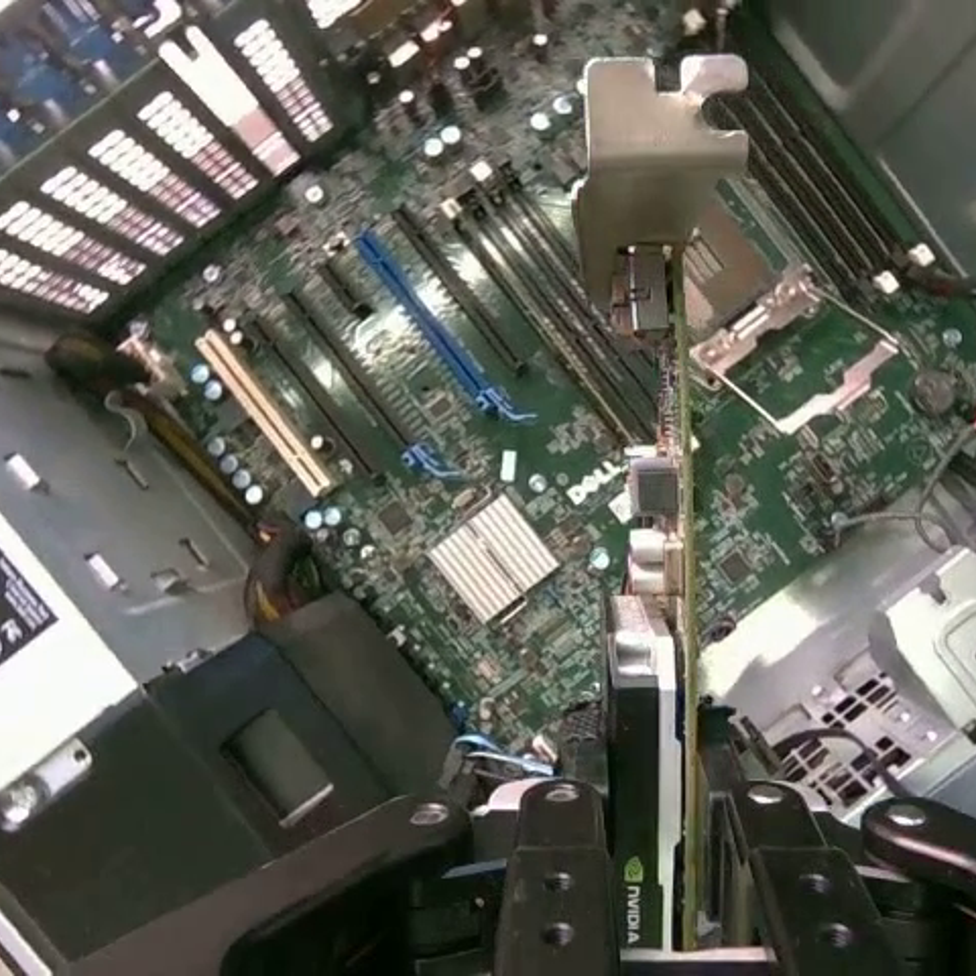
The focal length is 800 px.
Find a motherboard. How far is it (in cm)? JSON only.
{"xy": [411, 385], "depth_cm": 36.7}
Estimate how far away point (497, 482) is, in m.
0.369
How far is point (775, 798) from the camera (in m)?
0.109
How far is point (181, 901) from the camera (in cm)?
22.2
